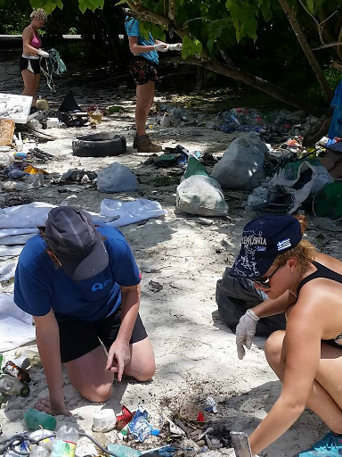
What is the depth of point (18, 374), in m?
3.225
